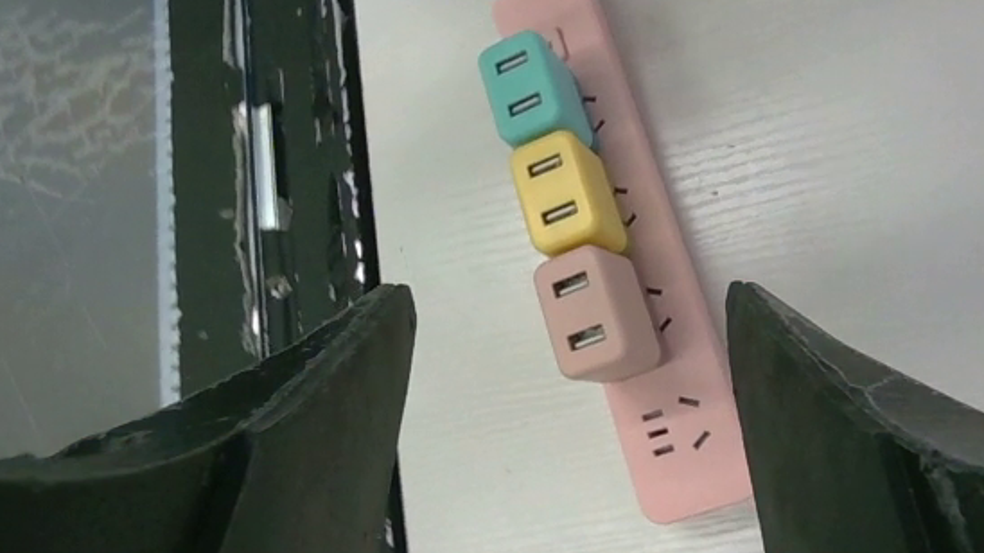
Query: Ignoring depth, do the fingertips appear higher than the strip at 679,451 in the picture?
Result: Yes.
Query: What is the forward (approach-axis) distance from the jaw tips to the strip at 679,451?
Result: 24 mm along the approach axis.
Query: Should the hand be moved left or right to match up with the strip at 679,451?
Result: Looks like right.
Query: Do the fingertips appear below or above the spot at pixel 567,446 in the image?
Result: The fingertips appear above the spot at pixel 567,446 in the image.
